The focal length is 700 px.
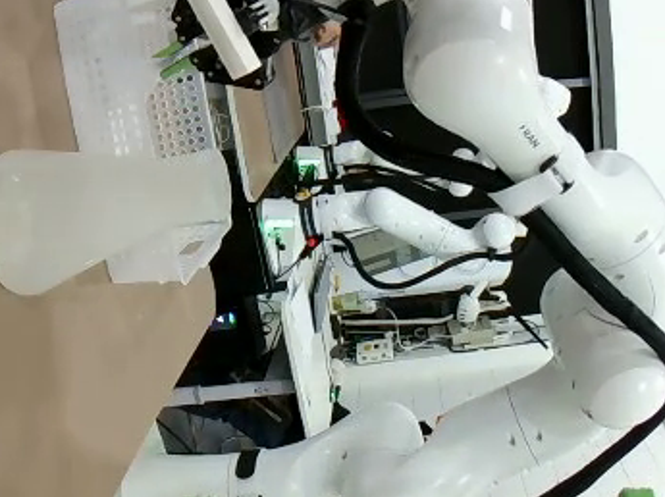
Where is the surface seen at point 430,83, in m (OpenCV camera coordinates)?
(0.067, -0.117, 0.479)

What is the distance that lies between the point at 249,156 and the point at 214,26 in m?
1.360

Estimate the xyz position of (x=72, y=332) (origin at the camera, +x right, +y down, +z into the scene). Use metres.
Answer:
(-0.216, 0.065, 0.548)

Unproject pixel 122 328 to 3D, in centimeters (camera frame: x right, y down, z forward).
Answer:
(-20.2, 7.3, 64.7)

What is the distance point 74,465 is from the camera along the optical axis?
1.670ft

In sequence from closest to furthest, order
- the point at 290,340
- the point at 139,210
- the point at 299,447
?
the point at 139,210
the point at 299,447
the point at 290,340

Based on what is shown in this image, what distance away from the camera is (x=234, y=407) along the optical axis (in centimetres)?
256.5

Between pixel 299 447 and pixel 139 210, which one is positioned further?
pixel 299 447

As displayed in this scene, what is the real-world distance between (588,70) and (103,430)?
4.698 m

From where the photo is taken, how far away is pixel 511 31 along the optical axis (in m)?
0.467

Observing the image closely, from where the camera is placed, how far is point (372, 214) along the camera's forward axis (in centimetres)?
197.0

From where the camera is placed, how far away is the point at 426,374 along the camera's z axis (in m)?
4.706

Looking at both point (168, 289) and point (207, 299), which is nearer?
point (168, 289)

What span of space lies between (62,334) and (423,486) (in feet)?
1.416

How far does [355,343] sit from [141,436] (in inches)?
175.51

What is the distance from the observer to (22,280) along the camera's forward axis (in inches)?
18.05

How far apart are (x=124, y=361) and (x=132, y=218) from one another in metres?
0.245

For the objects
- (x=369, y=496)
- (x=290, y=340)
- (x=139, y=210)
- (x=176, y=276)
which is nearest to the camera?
(x=139, y=210)

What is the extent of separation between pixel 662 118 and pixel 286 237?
340.2 cm

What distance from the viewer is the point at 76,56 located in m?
0.577

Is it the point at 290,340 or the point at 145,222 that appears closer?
the point at 145,222

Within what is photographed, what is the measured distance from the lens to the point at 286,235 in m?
2.002

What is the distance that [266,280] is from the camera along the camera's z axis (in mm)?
1954
